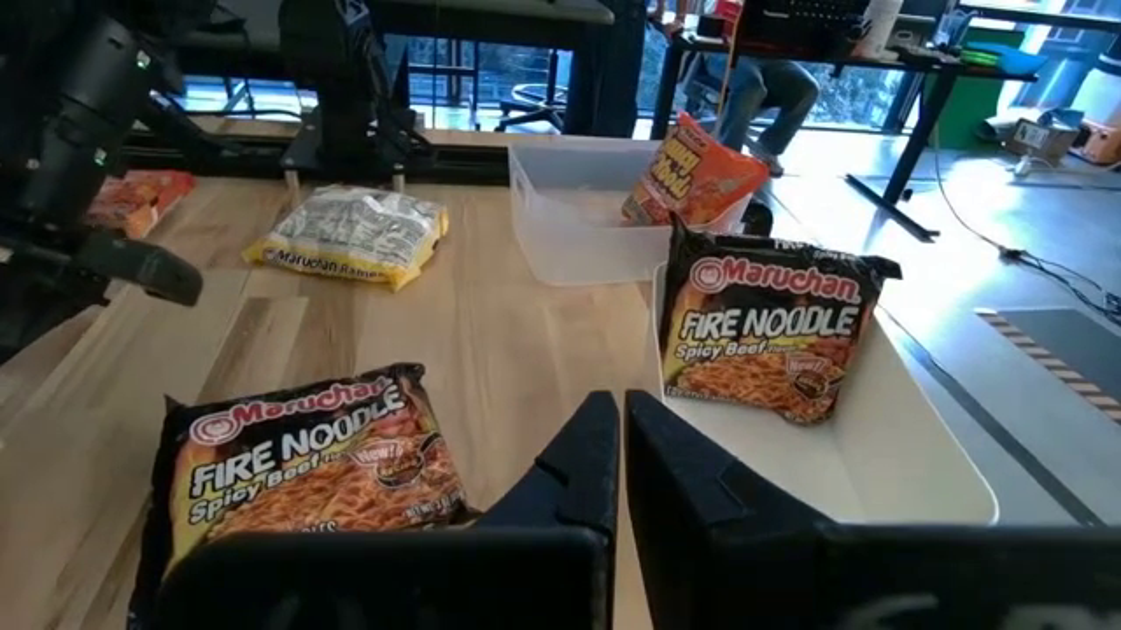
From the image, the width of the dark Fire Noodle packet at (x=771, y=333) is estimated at 11.8 centimeters.
